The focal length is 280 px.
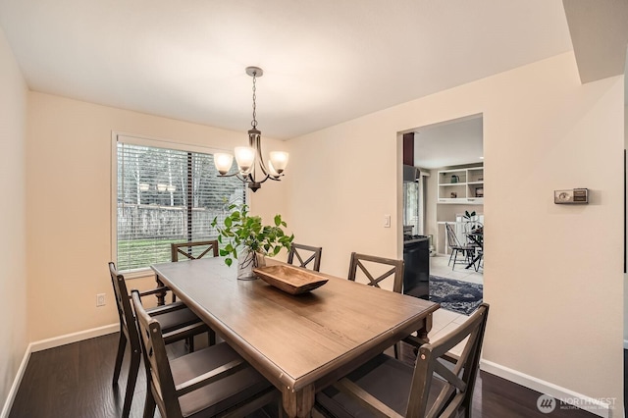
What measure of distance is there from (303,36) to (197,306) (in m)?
1.70

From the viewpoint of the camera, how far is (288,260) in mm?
2848

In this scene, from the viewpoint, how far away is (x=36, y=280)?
8.46 feet

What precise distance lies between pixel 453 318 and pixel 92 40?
4.07 m

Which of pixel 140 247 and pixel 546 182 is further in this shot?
pixel 140 247

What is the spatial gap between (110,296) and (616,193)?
4229 millimetres

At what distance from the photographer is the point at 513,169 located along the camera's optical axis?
2123 millimetres

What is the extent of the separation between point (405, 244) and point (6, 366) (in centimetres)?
350

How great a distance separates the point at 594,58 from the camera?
1521 mm

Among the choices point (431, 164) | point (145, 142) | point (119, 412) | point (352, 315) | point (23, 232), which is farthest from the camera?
point (431, 164)

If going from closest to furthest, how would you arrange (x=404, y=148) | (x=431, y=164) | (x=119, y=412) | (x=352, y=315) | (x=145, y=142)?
1. (x=352, y=315)
2. (x=119, y=412)
3. (x=145, y=142)
4. (x=404, y=148)
5. (x=431, y=164)

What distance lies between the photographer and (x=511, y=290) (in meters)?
2.13

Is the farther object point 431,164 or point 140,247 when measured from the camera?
point 431,164

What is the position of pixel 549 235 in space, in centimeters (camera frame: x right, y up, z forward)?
(162, -18, 197)

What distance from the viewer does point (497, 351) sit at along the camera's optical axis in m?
2.18

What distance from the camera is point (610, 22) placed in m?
1.21

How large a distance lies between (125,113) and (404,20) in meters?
2.90

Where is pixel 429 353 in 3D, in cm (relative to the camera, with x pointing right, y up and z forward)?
(32, -40, 78)

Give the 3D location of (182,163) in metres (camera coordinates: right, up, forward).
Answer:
(-1.61, 0.56, 3.47)

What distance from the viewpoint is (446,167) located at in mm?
7871

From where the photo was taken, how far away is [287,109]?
302 centimetres

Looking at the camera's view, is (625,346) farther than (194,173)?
No

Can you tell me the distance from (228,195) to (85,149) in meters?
1.58
